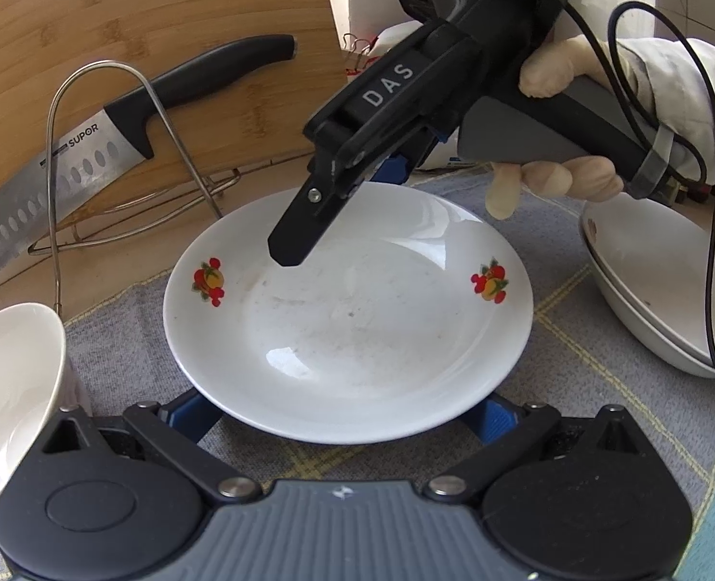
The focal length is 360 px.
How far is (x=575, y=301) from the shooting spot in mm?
196

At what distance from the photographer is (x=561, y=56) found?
0.115 m

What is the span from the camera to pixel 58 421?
6.6 centimetres

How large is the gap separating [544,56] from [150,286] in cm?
25.6

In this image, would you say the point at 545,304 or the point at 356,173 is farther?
the point at 545,304

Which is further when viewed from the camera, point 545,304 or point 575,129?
point 545,304

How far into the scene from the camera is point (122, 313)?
0.616 feet

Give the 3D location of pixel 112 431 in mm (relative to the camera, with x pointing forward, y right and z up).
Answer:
(77, -67, -39)

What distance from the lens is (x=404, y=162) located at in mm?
220

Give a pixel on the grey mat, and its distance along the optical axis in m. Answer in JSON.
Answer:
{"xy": [587, 357], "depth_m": 0.165}

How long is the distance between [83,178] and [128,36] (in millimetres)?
102

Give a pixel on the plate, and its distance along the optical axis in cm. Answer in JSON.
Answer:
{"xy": [346, 319], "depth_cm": 18.2}

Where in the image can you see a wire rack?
[178, 131]

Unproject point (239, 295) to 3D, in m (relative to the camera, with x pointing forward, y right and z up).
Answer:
(0.191, -0.065, -0.003)

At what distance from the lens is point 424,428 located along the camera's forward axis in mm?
102

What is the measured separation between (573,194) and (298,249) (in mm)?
140

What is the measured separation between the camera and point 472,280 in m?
0.188

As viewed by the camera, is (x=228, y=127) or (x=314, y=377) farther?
(x=228, y=127)

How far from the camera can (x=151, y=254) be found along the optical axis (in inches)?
9.14

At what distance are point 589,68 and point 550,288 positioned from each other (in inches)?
5.32
